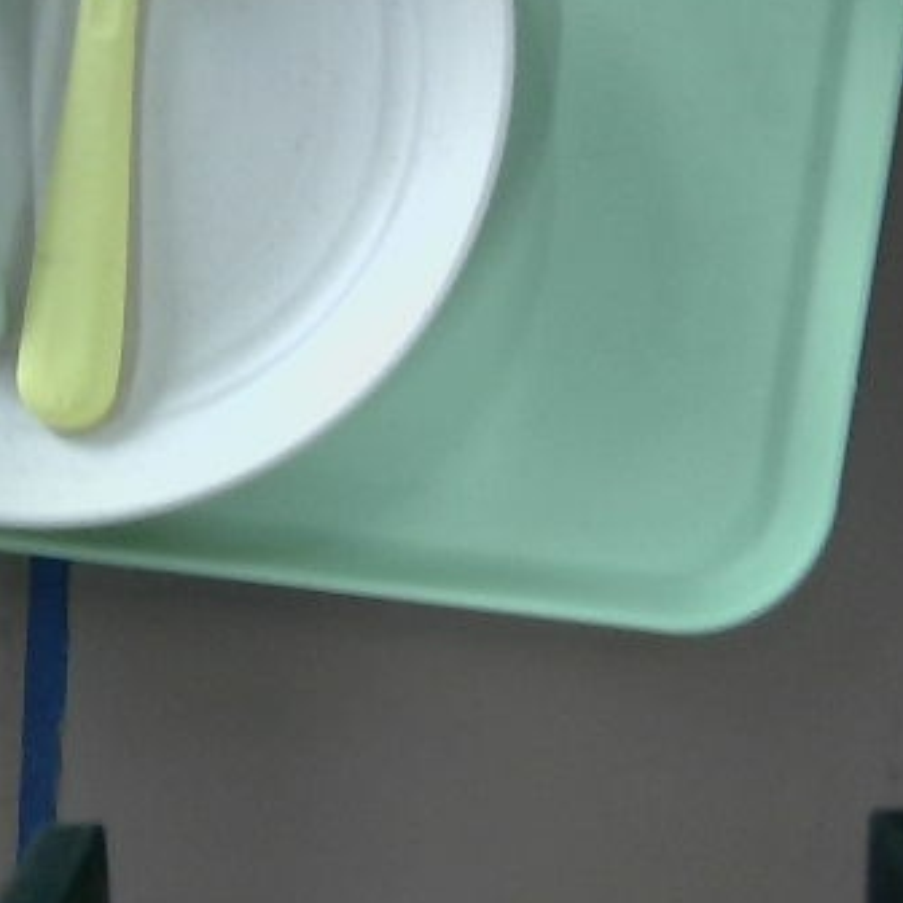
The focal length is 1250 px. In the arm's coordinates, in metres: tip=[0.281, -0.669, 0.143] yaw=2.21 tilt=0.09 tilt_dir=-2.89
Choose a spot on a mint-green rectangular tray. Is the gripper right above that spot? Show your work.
Mint-green rectangular tray: at (606, 444)
Where the gripper would land: (423, 628)
Gap right in the picture ≈ 0.043 m
Gap up in the picture ≈ 0.043 m
Picture right, in the arm's axes = (cos(yaw), sin(yaw)) = (cos(2.21), sin(2.21)) = (-0.597, 0.803)
Picture up, in the arm's axes = (-sin(yaw), cos(yaw)) = (-0.803, -0.597)
Move = gap right × picture right + gap up × picture up = 0.043 × (-0.597, 0.803) + 0.043 × (-0.803, -0.597) = (-0.060, 0.009) m
New position = tip + move = (0.281, -0.669) + (-0.060, 0.009) = (0.221, -0.660) m
Length of the move = √((-0.060)² + 0.009²) = 0.061 m
Lined up (within 0.02 m)? 0.061 ≥ 0.02, so no
